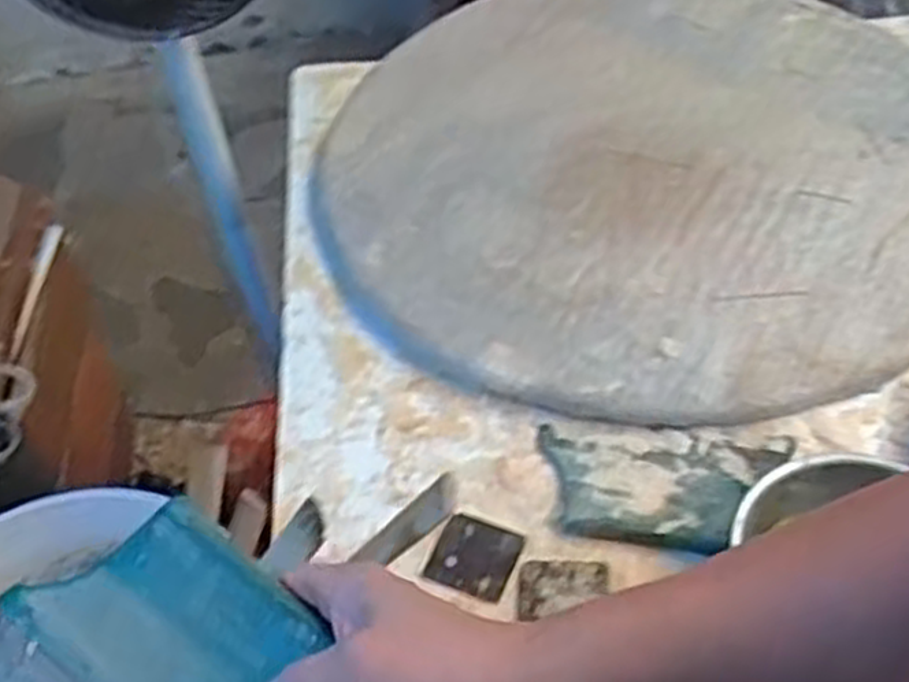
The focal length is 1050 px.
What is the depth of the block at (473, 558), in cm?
77.4
